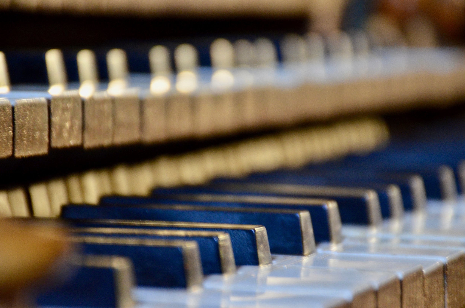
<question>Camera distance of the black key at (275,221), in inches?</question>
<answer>Close to 11.4 inches.</answer>
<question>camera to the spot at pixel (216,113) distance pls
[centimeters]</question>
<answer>That's 36.9 centimeters.</answer>
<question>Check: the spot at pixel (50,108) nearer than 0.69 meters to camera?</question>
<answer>yes</answer>
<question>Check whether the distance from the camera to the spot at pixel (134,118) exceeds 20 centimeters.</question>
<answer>yes</answer>
